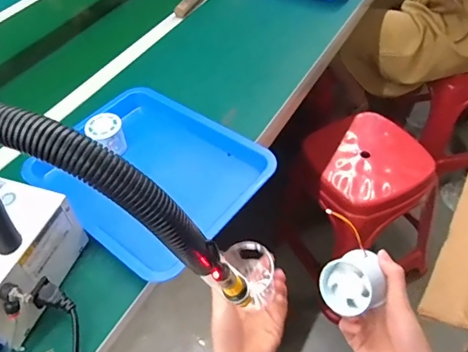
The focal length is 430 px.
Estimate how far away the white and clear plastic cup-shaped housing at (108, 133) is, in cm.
70.5
